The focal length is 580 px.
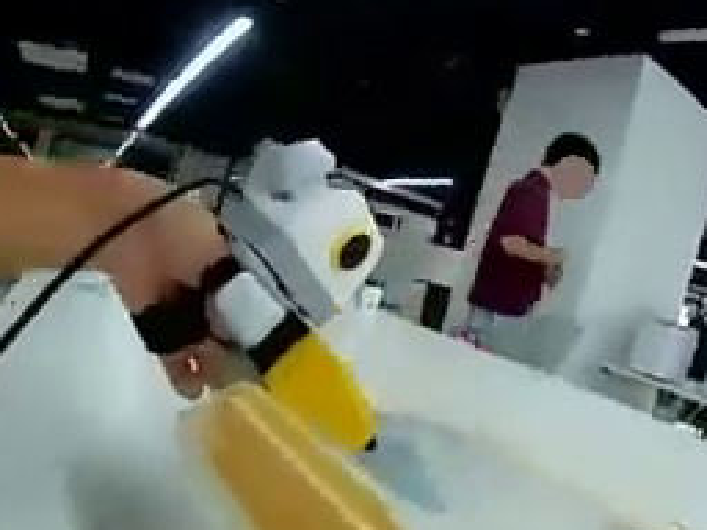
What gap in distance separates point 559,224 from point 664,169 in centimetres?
76.0

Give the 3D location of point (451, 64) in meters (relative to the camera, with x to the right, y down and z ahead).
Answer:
(0.660, -1.571, 4.301)

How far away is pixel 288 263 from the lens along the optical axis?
0.967 ft

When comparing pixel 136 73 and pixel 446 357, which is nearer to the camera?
pixel 446 357

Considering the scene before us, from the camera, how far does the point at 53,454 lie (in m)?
0.310

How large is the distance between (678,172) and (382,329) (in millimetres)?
2741

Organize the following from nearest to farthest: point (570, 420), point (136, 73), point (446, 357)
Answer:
point (570, 420) < point (446, 357) < point (136, 73)

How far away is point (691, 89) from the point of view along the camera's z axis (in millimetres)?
3333

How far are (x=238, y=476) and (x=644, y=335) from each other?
293.4 cm

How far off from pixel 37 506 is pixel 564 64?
3872 mm

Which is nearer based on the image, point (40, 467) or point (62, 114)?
point (40, 467)

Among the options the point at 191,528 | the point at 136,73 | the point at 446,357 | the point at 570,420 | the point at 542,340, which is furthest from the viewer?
the point at 136,73

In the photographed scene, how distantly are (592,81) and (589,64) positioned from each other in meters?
0.148

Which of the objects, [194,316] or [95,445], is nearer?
[194,316]

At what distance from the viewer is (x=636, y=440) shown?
767 mm

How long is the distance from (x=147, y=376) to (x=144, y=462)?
8.56 inches

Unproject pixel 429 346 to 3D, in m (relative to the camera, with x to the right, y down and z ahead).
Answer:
(0.171, 0.183, 1.292)

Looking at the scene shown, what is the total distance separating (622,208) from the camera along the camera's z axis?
299.0 centimetres

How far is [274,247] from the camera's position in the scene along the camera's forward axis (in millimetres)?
290

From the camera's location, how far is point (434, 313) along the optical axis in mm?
3969

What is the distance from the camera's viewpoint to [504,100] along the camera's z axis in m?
4.347

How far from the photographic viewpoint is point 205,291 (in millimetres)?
271

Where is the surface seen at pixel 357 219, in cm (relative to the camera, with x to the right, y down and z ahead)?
(0.2, -2.4, 30.7)
